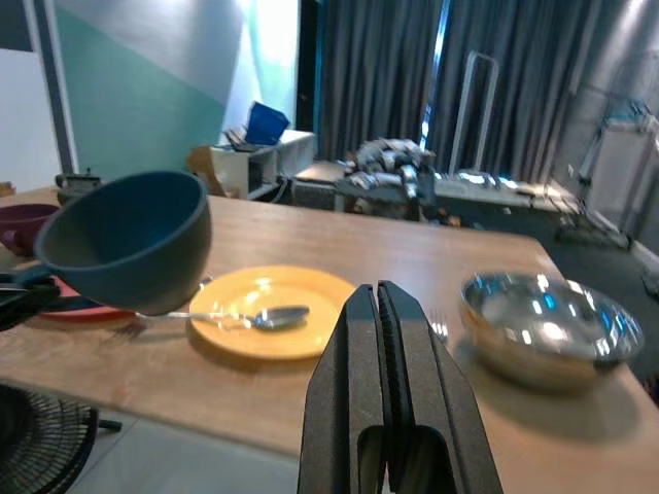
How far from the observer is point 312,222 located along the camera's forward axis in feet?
2.788

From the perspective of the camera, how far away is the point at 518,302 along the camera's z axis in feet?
1.496

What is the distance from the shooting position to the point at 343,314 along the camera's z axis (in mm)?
91

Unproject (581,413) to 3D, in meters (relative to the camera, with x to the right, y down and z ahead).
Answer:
(0.227, 0.156, 0.373)

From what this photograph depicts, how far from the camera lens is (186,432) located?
32.6 cm

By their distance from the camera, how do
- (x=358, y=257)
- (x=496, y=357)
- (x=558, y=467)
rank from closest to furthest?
(x=558, y=467), (x=496, y=357), (x=358, y=257)

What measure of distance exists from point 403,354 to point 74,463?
38.64 inches

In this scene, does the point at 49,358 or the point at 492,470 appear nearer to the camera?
the point at 492,470

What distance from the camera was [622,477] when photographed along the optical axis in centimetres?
31.6

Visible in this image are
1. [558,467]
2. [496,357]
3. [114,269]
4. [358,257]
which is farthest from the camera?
[358,257]

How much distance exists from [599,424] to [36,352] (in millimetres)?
533

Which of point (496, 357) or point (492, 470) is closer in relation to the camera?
point (492, 470)

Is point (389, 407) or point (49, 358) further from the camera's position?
point (49, 358)

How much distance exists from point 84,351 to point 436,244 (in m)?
0.596

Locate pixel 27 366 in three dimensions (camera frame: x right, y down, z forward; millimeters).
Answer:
(-285, 118, 387)

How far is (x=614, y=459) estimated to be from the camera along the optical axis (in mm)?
330

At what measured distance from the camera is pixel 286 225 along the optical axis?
841 mm

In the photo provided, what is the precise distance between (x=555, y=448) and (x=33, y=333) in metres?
0.512

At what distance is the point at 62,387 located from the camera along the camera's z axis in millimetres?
366

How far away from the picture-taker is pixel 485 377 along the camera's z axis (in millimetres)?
402

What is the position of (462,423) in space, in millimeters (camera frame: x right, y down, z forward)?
(21, 29, 64)

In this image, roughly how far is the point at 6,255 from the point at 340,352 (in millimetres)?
690
